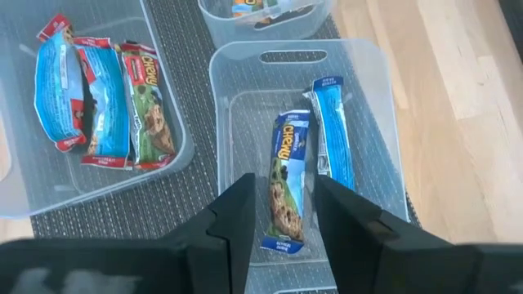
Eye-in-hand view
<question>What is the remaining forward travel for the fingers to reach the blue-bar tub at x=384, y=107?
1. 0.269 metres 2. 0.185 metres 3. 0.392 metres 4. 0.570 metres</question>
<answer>2. 0.185 metres</answer>
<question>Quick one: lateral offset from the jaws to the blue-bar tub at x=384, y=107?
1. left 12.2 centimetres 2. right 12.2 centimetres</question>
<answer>2. right 12.2 centimetres</answer>
